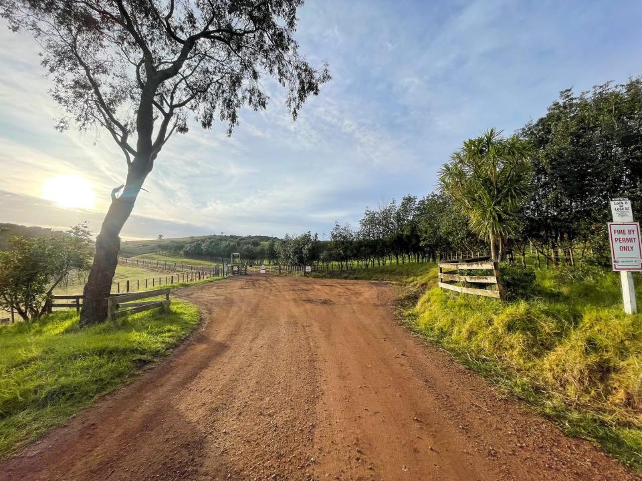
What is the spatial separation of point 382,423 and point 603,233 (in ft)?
30.8

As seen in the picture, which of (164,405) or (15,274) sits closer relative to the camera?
(164,405)

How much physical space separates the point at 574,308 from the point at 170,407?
773cm

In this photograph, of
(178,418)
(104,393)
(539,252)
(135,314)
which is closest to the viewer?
(178,418)

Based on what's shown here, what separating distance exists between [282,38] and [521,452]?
12687 mm

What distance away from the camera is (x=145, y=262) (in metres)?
54.2

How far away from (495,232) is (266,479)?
982 centimetres

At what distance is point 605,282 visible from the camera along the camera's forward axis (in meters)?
5.80

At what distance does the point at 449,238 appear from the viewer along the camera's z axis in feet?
56.2

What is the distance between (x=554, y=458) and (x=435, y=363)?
229 centimetres

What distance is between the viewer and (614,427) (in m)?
2.91

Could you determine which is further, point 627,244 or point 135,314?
point 135,314

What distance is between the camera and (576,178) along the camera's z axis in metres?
9.55

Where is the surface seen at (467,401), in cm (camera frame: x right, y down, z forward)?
(217, 238, 355)

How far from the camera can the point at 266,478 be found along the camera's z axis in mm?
2277

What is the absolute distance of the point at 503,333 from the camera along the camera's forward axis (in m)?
5.12

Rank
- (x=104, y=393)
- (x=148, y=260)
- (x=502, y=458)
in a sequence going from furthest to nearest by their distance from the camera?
(x=148, y=260)
(x=104, y=393)
(x=502, y=458)

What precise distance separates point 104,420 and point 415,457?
3.87m

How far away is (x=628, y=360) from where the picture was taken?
3.57 meters

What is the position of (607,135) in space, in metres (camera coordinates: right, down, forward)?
(10.65, -3.91, 8.92)

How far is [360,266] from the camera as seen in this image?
32.7 metres

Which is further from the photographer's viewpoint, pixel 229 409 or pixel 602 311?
pixel 602 311

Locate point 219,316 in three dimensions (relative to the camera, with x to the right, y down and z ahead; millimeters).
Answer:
(-3739, 2808, 8805)
